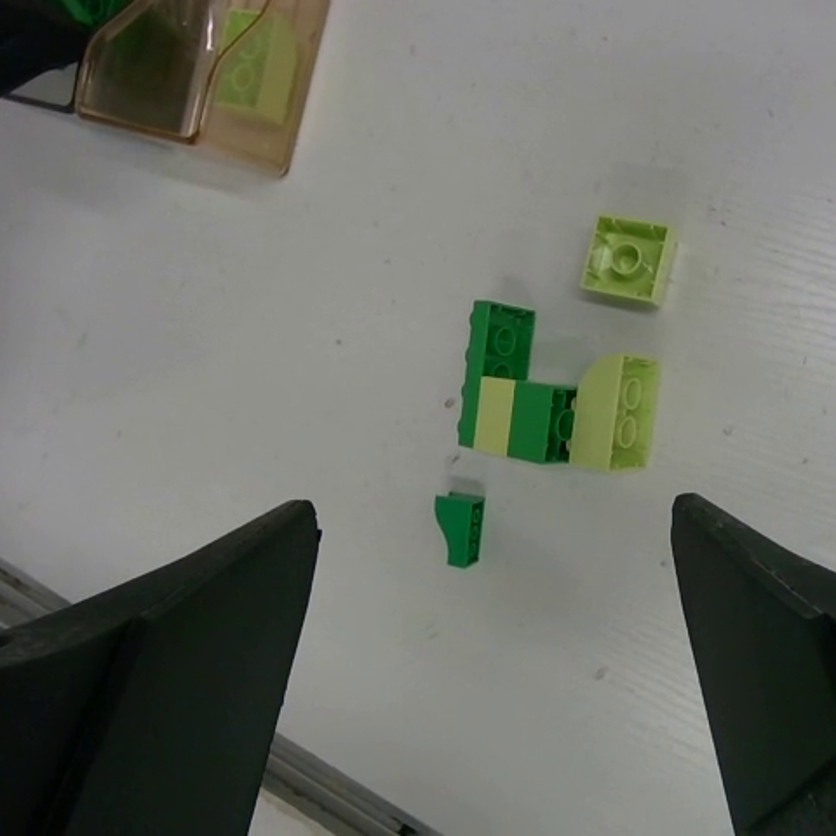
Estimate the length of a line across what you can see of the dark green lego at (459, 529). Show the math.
Real span ≈ 3.4 cm
Edge pixels: (459, 493), (459, 566)
Span in pixels = 566 − 493 = 73 px
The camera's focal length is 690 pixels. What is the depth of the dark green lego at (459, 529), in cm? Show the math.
Depth = focal length × real span / span in pixels = 690 × 3.4 / 73 = 32.1 cm
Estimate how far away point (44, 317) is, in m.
0.431
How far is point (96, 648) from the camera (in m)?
0.073
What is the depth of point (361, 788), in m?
0.359
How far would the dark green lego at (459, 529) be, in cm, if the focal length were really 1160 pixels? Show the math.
Depth = focal length × real span / span in pixels = 1160 × 3.4 / 73 = 54.0 cm
